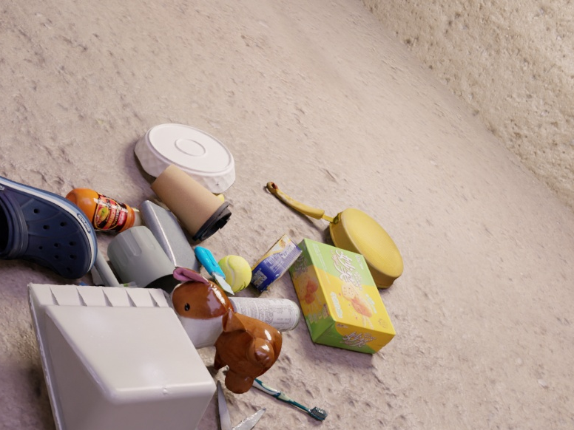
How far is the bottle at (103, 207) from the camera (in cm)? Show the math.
Opposite edges: (67, 194), (139, 225)
Real span across the view ≈ 13.0 cm
Apparent span = √((139 − 67)² + (225 − 194)²) = 78 px
Focal length ≈ 680 px
Distance = focal length × real span ÷ apparent span = 680 × 13.0 ÷ 78 = 113.3 cm
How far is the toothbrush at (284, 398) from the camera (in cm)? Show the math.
Opposite edges: (253, 381), (326, 417)
Real span across the view ≈ 13.0 cm
Apparent span = √((326 − 253)² + (417 − 381)²) = 81 px
Distance = focal length × real span ÷ apparent span = 680 × 13.0 ÷ 81 = 109.1 cm
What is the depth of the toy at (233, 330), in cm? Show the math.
Opposite edges: (173, 273), (279, 354)
Real span across the view ≈ 20.0 cm
Apparent span = √((279 − 173)² + (354 − 273)²) = 133 px
Distance = focal length × real span ÷ apparent span = 680 × 20.0 ÷ 133 = 102.3 cm
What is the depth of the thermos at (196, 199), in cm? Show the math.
Opposite edges: (167, 167), (218, 230)
Real span across the view ≈ 14.6 cm
Apparent span = √((218 − 167)² + (230 − 167)²) = 81 px
Distance = focal length × real span ÷ apparent span = 680 × 14.6 ÷ 81 = 122.6 cm
